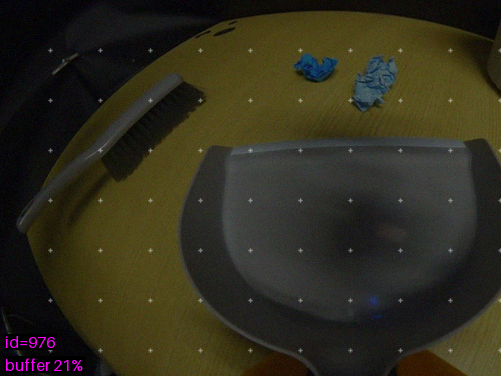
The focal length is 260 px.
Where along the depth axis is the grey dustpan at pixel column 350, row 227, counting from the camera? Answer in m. 0.145
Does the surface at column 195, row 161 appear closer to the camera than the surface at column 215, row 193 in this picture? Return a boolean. false
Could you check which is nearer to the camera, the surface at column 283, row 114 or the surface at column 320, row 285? surface at column 320, row 285
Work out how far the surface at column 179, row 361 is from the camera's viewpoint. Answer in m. 0.151
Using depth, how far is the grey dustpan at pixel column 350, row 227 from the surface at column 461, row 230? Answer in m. 0.072
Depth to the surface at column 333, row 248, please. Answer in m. 0.144
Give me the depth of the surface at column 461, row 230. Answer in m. 0.111
